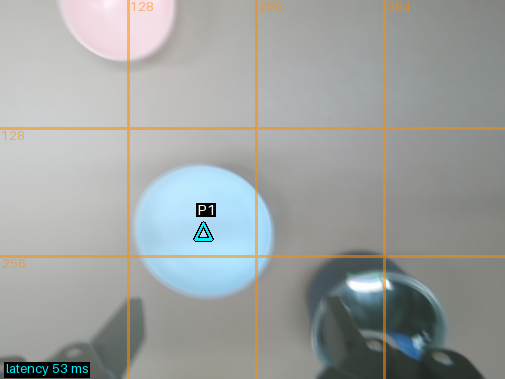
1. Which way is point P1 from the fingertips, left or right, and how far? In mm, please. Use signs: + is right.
-60
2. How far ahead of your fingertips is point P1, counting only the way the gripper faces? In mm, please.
277
